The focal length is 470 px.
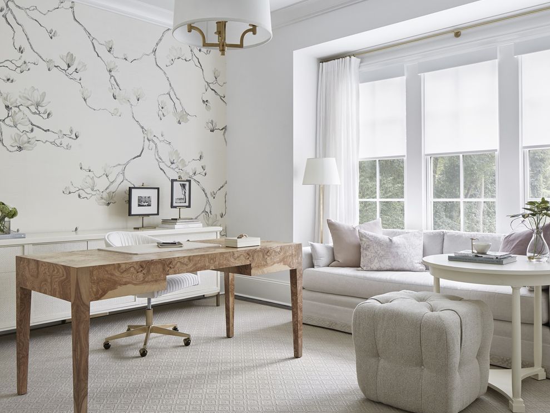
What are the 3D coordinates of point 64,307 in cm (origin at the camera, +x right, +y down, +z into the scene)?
(-162, 78, 370)

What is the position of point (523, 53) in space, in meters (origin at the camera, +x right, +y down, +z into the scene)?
(2.02, -1.25, 3.82)

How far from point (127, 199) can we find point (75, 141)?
0.72 metres

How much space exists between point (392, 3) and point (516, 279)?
2.72 metres

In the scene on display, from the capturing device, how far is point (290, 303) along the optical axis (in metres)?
4.77

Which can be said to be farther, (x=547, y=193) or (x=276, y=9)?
(x=276, y=9)

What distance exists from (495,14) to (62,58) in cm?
369

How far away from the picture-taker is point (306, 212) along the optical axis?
4.96 metres

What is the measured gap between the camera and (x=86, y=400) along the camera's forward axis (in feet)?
6.95

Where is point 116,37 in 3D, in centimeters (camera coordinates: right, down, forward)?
(-151, -161, 456)

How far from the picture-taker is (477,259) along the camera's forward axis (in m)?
2.60

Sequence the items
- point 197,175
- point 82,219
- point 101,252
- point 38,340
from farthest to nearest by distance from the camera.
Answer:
point 197,175, point 82,219, point 38,340, point 101,252

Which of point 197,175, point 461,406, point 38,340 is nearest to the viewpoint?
point 461,406

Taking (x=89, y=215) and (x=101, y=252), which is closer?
(x=101, y=252)

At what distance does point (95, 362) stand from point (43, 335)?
3.01 ft

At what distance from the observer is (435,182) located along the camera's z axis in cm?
442

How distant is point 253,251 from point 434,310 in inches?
44.5

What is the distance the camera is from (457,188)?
4.27 meters

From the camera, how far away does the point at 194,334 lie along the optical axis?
377 centimetres

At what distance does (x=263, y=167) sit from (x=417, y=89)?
1.74 metres

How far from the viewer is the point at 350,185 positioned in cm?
485

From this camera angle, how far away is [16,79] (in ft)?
12.9
